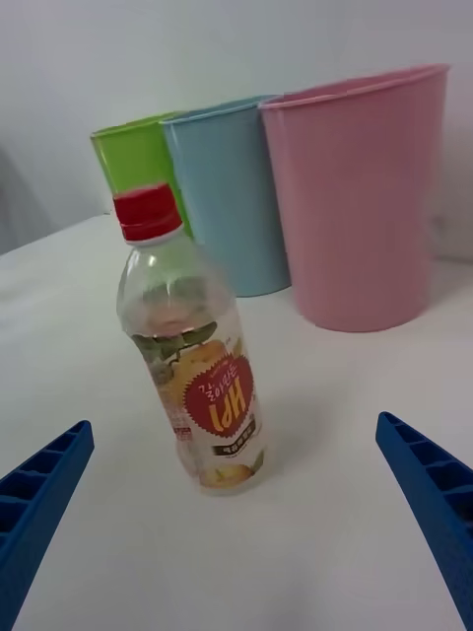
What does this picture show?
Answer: A clear plastic drink bottle with a red cap stands on a white surface between two blue gripper fingers, with three colored bins behind it.
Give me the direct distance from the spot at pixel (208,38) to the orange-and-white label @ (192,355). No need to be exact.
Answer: About 0.56 metres, straight-line.
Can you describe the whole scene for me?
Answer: A drink bottle with a fruit-themed label stands on a white surface, with a blue gripper finger at each side of the view. Behind it is a row of green, blue and pink bins, in front of a pale wall.
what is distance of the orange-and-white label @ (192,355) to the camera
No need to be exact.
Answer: I'd estimate 0.21 metres.
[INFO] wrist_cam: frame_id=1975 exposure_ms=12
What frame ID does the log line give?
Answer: 1975
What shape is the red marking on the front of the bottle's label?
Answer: A heart shape
